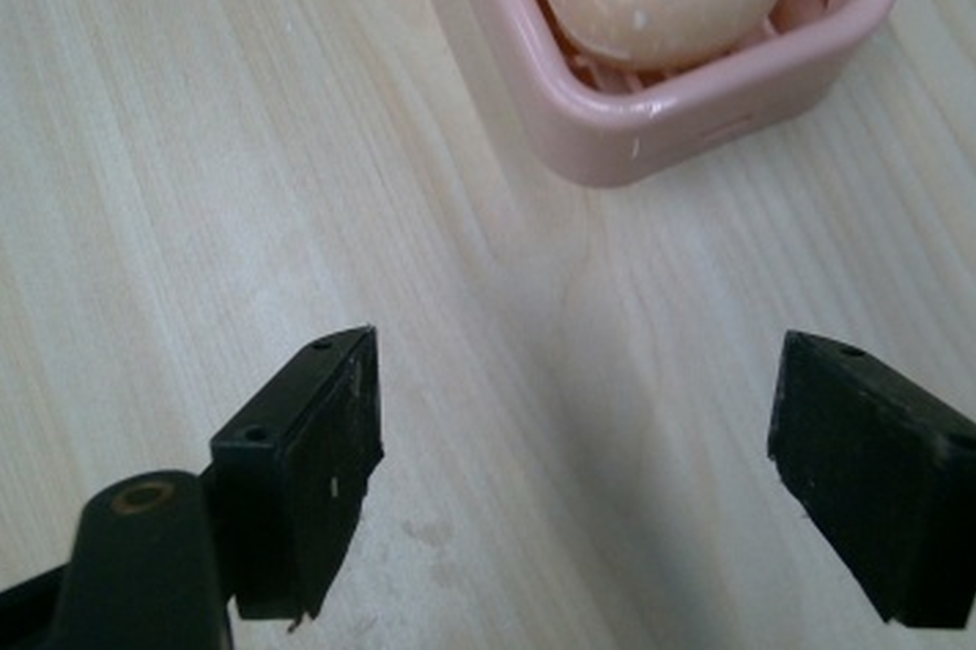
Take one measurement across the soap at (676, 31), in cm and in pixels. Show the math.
Actual size ≈ 3.9 cm
Edge pixels: (563, 31), (752, 31)
Size in the image = 752 - 563 = 189 px
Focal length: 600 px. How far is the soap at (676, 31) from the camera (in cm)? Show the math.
Distance = focal length × actual size / size in the image = 600 × 3.9 / 189 = 12.4 cm
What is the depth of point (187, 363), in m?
0.157
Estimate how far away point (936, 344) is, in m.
0.149
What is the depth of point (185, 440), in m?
0.155
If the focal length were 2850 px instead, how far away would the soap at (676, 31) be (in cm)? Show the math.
Distance = focal length × actual size / size in the image = 2850 × 3.9 / 189 = 58.8 cm
